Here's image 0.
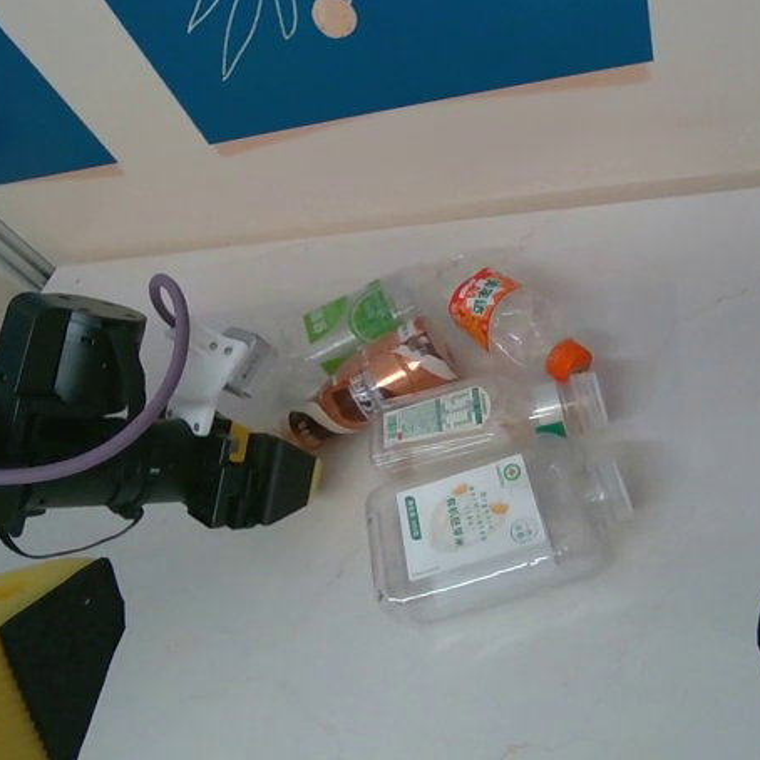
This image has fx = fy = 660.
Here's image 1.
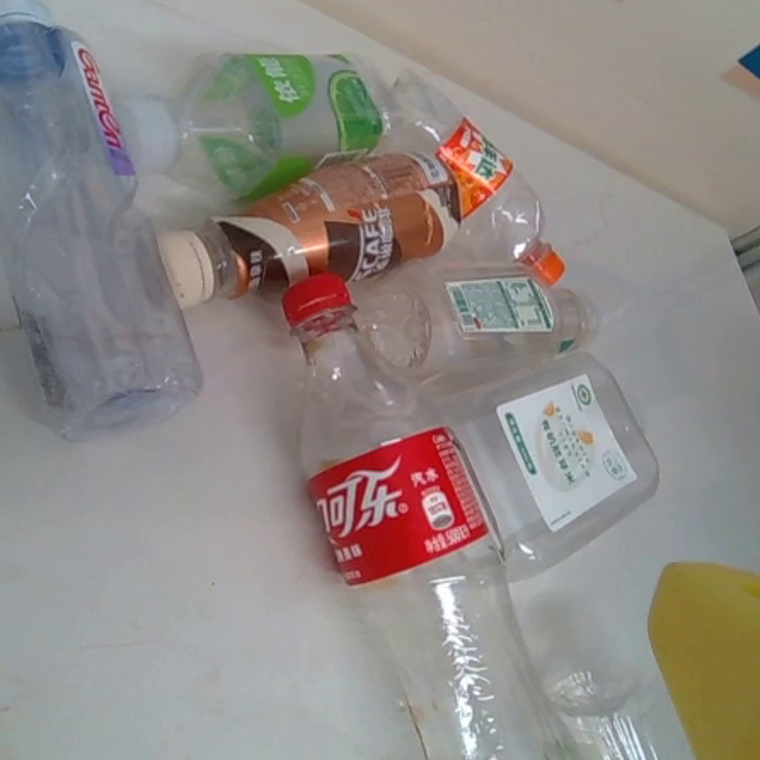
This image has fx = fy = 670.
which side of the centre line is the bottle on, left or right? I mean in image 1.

left

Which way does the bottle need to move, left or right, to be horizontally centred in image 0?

left

